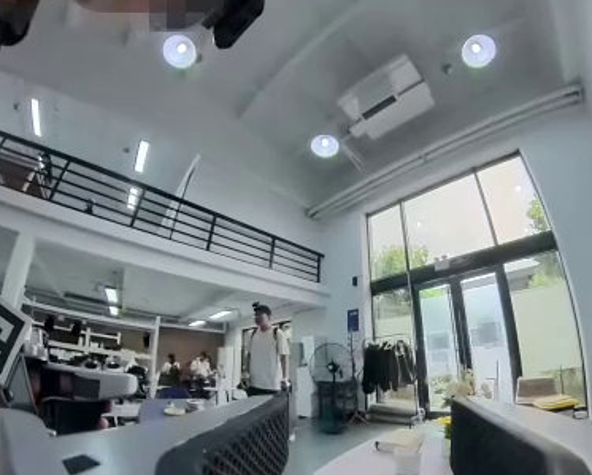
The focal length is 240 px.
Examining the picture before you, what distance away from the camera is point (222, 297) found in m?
4.872

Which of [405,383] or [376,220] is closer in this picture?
[405,383]

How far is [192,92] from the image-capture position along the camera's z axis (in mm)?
4748

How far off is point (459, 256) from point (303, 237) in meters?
3.368

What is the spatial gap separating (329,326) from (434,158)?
390.4 cm

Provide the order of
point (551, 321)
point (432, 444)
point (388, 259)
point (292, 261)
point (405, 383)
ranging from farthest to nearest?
point (292, 261)
point (388, 259)
point (405, 383)
point (551, 321)
point (432, 444)

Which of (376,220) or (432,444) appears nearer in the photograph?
(432,444)

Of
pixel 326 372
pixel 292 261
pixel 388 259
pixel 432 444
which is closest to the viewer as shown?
pixel 432 444

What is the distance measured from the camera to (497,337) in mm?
2349

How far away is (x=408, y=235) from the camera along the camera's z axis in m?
4.249

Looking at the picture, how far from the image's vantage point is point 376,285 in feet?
14.370

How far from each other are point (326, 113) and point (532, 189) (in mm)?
4047

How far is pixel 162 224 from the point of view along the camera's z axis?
3958mm

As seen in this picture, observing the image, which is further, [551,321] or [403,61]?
[403,61]

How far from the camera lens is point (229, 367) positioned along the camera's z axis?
22.973ft

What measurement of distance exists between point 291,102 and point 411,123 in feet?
7.845

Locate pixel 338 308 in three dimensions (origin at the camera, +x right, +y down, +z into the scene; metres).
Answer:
(0.834, 1.446, 4.667)

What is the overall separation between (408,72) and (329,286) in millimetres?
4273

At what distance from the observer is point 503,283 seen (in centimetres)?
255.4

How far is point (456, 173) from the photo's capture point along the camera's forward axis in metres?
3.829

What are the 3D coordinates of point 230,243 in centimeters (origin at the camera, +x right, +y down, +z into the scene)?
(-117.5, 9.9, 446.0)

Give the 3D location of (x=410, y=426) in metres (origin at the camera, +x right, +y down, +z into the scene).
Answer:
(1.521, 2.749, 2.516)

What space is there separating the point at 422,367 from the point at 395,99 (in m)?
4.170
